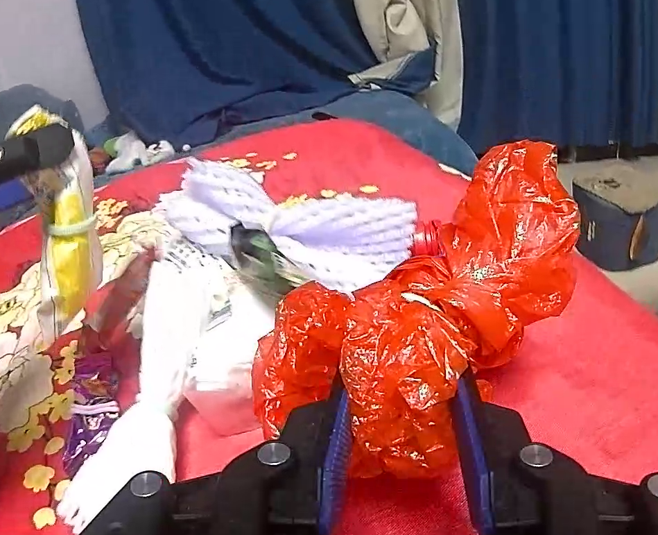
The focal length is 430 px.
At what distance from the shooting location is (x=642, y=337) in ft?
0.603

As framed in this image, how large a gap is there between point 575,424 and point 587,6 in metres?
2.031

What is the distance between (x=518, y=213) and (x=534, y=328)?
0.107m

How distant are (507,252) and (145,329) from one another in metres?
0.166

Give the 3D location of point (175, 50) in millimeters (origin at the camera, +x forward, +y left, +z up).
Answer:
(1442, 638, 835)

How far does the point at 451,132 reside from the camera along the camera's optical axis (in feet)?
3.326

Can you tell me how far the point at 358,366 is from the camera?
0.346ft

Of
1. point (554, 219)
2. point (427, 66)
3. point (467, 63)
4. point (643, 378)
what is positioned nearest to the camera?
point (554, 219)

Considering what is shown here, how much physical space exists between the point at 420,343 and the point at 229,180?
0.180 meters

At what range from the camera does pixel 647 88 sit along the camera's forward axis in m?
1.516

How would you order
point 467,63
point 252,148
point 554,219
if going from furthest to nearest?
point 467,63, point 252,148, point 554,219

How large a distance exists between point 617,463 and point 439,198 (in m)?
0.274

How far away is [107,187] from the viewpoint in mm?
606

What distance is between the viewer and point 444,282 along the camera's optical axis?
0.127 metres

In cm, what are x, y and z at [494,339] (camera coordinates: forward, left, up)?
(11.7, -4.8, -2.1)

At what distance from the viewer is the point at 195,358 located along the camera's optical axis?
17.1 cm

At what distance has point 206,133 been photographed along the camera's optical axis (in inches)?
53.77

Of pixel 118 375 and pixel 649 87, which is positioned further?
pixel 649 87

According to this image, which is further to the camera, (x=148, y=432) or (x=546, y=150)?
(x=148, y=432)

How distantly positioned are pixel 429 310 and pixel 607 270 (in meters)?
1.276

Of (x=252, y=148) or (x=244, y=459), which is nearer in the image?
(x=244, y=459)

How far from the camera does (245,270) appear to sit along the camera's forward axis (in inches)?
8.06

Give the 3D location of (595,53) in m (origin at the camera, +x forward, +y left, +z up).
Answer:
(1.494, -1.180, 1.011)
